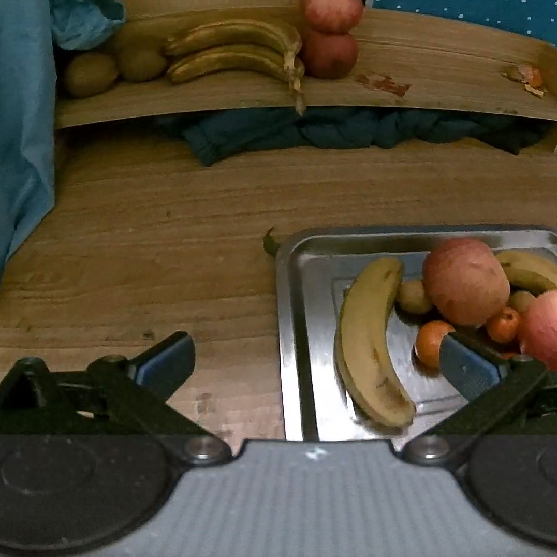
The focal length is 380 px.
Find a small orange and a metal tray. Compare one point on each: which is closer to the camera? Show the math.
Small orange: pixel (430, 333), depth ≈ 25.4 cm
Metal tray: pixel (318, 263), depth ≈ 31.4 cm
Compare the depths: 25.4 < 31.4
Answer: small orange
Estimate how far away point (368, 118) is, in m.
0.411
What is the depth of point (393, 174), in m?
0.405
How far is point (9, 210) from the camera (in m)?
0.284
